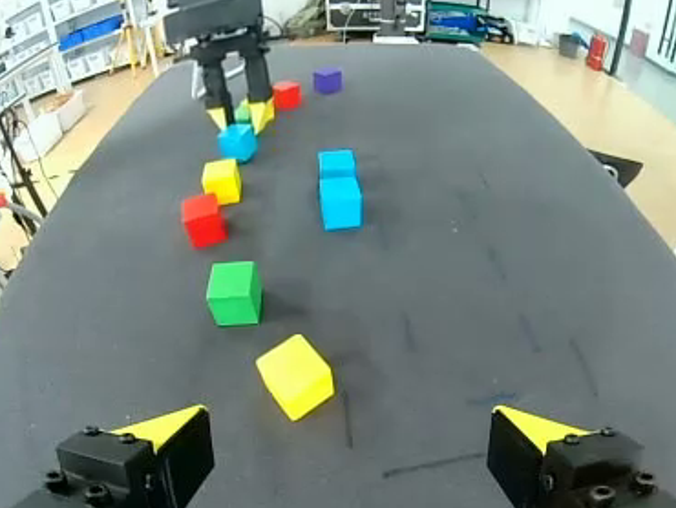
Which side of the green cube near 232,289 needs a block so the blue cube near 338,190 can't slide sideways into it, left or right, from the camera's view?
Answer:
right
Sharing only one half of the picture, right or left, which half would mostly leave out the green cube near 232,289?
Answer:
right
Which has less clearance from the photo's top edge, the green cube near 232,289 or the blue cube near 338,190?
Answer:
the blue cube
If depth keying removed only the more distant of the blue cube near 338,190 and the yellow cube near 293,371, would the yellow cube near 293,371 stay in the picture?
Answer:
yes
Suppose you tipped the photo onto its side so its top edge faced right. Which of the blue cube near 338,190 or the green cube near 232,289 would sit nearer the left edge?
Answer:
the green cube
